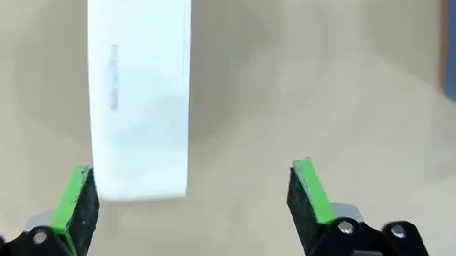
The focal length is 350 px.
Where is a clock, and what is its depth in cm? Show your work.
Location: (139, 66)
Edges: (88, 65), (189, 65)
Apparent span = 189 − 88 = 101 px
Real span ≈ 4.7 cm
Depth = focal length × real span ÷ apparent span = 350 × 4.7 ÷ 101 = 16.3 cm
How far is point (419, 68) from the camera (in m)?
0.254
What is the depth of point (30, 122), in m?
0.226
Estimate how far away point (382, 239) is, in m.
0.088
